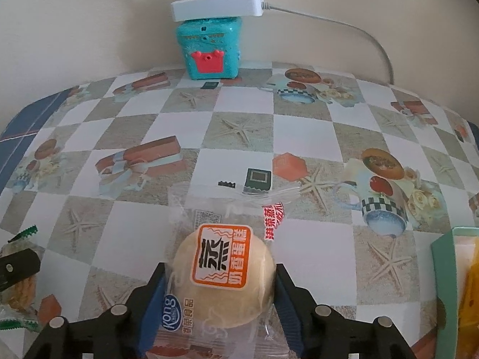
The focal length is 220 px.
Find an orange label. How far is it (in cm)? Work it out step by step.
Position in the image: (221, 258)
Endpoints: (217, 286), (225, 224)
Span in pixels = sqrt((225 - 217)^2 + (286 - 224)^2) = 63 px
Physical span: about 3.0 cm
Depth = focal length * physical span / span in pixels = 220 * 3.0 / 63 = 10.5 cm
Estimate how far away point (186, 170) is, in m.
0.189
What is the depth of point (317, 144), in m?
0.190
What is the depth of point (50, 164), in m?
0.226
